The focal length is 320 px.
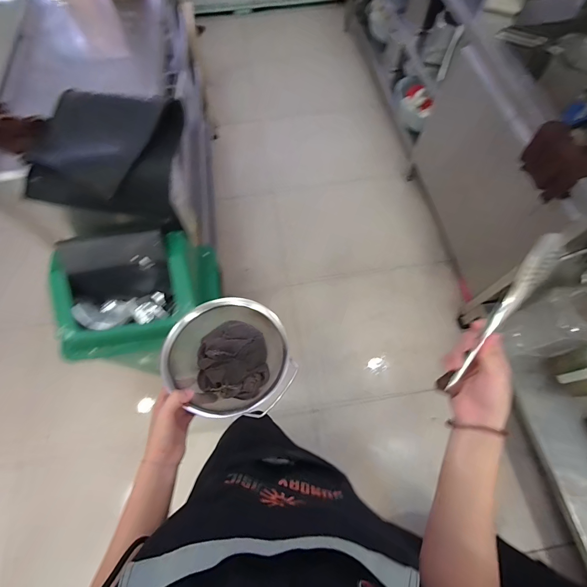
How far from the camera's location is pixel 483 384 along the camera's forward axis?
390 mm

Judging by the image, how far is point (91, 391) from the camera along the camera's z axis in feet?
4.509

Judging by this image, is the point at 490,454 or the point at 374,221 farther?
the point at 374,221

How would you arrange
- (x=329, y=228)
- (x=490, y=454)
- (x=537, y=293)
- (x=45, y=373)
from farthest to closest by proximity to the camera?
(x=329, y=228) → (x=45, y=373) → (x=537, y=293) → (x=490, y=454)

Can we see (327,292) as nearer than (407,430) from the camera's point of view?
No

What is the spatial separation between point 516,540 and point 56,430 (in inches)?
76.08

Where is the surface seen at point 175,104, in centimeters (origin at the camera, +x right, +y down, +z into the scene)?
(-26.5, -42.4, 71.3)

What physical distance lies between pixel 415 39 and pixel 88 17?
1.475 m

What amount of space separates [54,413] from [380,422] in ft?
4.506

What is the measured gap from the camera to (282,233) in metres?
1.761

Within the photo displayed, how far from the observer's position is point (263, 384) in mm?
501

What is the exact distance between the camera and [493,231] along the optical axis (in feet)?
4.758

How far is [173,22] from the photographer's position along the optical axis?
1.203m

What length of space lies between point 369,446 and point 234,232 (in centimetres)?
121.0

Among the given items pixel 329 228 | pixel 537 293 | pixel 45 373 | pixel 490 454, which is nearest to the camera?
pixel 490 454

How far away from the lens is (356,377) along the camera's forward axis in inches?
55.70

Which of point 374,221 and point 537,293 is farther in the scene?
point 374,221

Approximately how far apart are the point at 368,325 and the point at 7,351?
5.267ft

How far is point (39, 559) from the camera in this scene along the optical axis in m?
1.198

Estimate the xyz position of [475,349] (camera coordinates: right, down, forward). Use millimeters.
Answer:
(232, 71, 404)

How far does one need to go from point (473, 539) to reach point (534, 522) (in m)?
1.292

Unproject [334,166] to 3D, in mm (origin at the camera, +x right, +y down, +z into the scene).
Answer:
(226, -704, 1761)

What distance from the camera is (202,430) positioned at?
1.122m
